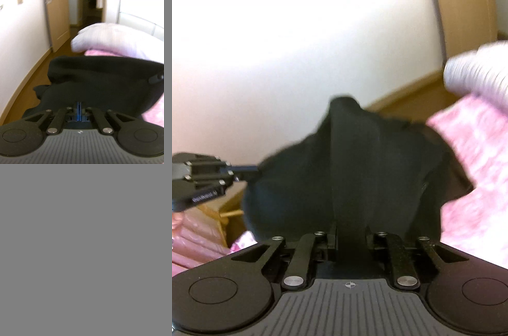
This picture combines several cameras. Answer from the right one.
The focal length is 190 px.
| d(the spot at pixel 261,182, the pink rose-patterned cover at 501,196) | 14.6 inches. |
| d(the spot at pixel 207,92, the spot at pixel 227,68) | 6.4 inches. |
| d(the spot at pixel 410,72, the spot at pixel 402,60) | 4.5 inches. |
| d(the spot at pixel 306,112, the spot at pixel 473,114) | 37.0 inches. |
| the pink rose-patterned cover at 501,196 depth (from camera) | 9.4 inches. |
| the spot at pixel 227,68 depth from viewpoint | 29.7 inches. |
| the spot at pixel 261,182 depth from viewpoint | 9.3 inches. |
